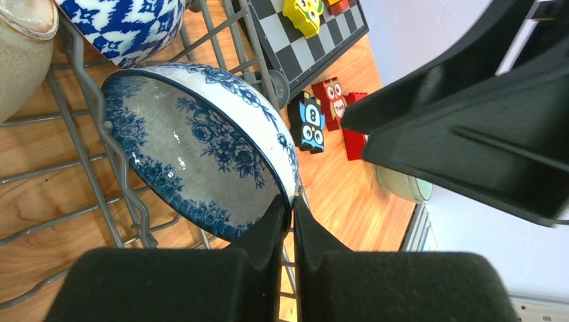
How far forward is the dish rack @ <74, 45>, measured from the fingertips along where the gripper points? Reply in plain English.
Roughly 4.3 centimetres.
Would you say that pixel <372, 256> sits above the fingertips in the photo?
No.
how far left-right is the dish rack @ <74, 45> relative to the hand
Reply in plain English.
Close to 9.9 centimetres to the left.
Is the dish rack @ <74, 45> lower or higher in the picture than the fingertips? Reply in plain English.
In the picture, the dish rack @ <74, 45> appears higher than the fingertips.
